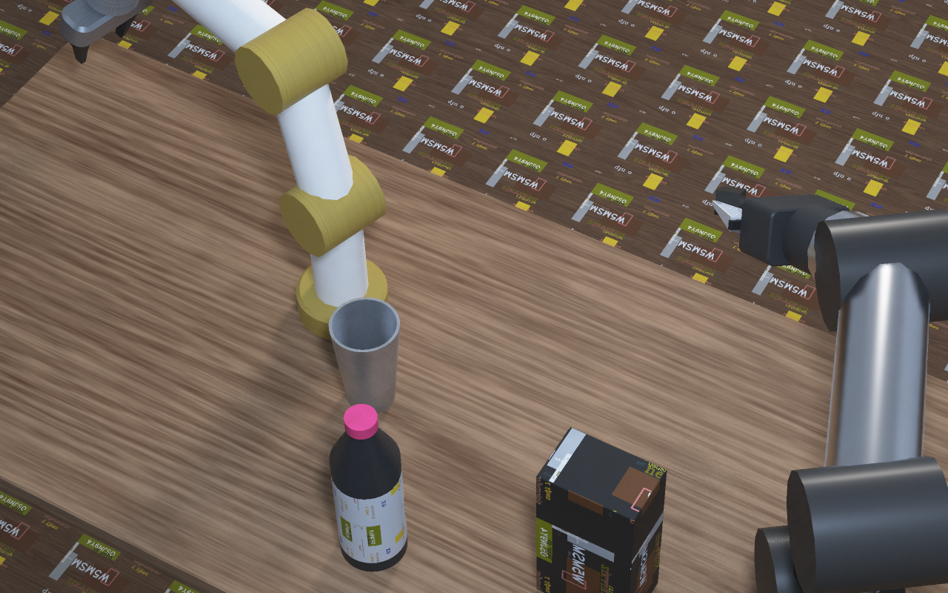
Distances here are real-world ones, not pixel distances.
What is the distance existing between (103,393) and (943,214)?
0.863 meters

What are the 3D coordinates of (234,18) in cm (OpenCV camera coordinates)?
(-22.8, -26.4, 200.0)

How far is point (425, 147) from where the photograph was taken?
3.677 metres

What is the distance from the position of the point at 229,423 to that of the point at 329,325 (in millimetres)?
159

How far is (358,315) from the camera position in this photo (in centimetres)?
207.9

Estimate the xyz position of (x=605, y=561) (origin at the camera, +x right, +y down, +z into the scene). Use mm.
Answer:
(117, 236, 1874)

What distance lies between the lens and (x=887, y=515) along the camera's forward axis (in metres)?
1.582

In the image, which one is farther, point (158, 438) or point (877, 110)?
point (877, 110)

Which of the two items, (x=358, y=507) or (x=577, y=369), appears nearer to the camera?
(x=358, y=507)

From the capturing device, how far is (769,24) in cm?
386.3

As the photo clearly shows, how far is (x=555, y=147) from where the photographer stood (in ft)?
12.042

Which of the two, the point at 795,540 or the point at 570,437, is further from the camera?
the point at 570,437

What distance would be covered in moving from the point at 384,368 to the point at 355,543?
18.7cm

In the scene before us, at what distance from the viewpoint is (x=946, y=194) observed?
357.5cm

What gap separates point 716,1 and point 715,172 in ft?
1.443

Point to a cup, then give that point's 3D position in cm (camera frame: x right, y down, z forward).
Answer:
(366, 350), at (-10.3, 5.2, 202.3)

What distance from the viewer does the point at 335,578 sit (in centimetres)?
198.8

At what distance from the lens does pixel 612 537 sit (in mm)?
1839
